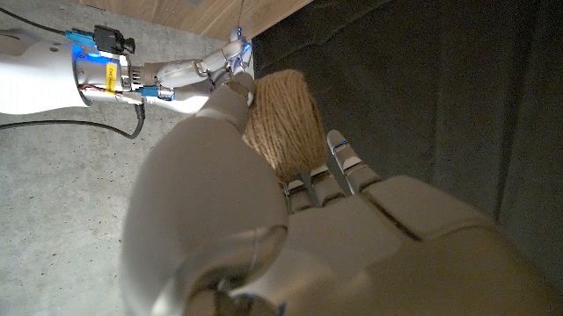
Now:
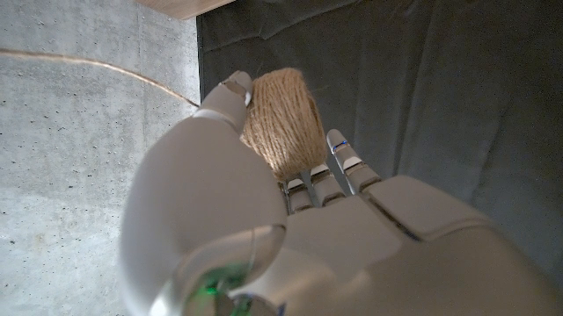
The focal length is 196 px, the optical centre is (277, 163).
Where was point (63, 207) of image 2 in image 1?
hidden
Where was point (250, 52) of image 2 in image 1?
[304, 60]
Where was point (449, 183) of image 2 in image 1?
out of view
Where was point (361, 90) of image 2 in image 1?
[442, 75]
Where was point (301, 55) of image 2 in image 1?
[361, 52]
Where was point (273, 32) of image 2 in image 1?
[328, 36]
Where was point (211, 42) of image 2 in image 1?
[266, 59]
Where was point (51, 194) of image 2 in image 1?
hidden
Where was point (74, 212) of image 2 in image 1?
hidden
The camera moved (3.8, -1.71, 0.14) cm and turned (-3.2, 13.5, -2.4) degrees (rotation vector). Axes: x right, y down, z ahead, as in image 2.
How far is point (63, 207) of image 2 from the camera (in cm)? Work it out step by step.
Same point in image 1: hidden, so can't triangulate
Depth ≈ 65.4 cm
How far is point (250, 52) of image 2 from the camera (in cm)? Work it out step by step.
Same point in image 1: (304, 60)
Lens distortion: small, but non-square pixels can throw off triangulation
Depth ≈ 59.5 cm
